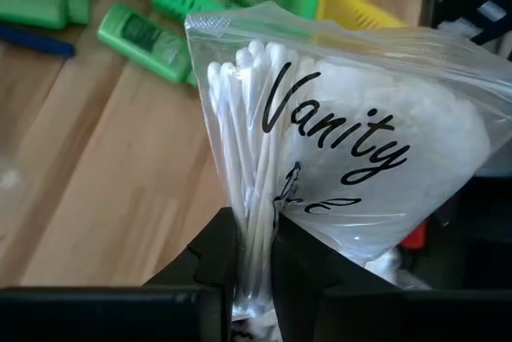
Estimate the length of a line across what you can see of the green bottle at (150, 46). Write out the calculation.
Real size ≈ 3.5 cm
Edges: (141, 64), (161, 29)
Size in pixels = √((161 − 141)² + (64 − 29)²) = 40 px
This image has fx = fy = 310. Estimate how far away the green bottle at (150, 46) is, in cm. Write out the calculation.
Depth = focal length × real size / size in pixels = 310 × 3.5 / 40 = 27.1 cm
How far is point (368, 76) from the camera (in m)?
0.081
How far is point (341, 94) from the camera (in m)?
0.081
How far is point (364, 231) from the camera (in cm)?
10.3
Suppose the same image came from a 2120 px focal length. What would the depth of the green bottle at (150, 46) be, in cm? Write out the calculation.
Depth = focal length × real size / size in pixels = 2120 × 3.5 / 40 = 185.5 cm
